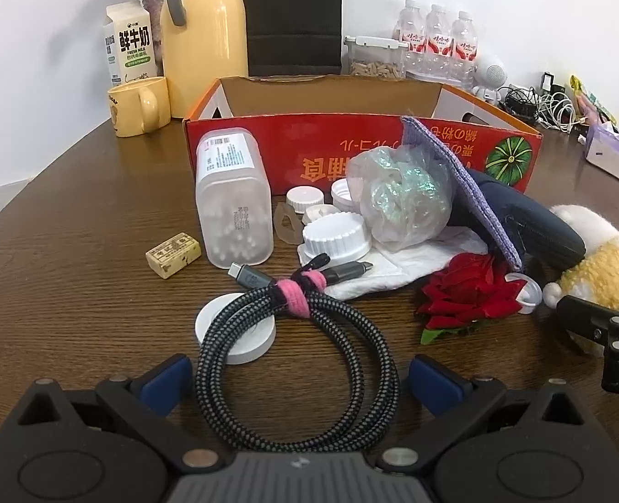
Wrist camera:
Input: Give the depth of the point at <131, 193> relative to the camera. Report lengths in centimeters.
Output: 29.7 centimeters
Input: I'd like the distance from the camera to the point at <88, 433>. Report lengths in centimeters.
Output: 5.5 centimeters
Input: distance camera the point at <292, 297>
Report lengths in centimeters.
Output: 16.4 centimeters
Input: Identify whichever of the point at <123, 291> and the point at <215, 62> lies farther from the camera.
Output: the point at <215, 62>
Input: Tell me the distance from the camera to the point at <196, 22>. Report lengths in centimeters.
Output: 39.8 centimeters
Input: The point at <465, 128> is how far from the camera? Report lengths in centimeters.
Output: 25.8 centimeters
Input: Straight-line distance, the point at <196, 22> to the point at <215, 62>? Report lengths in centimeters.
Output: 7.5 centimeters
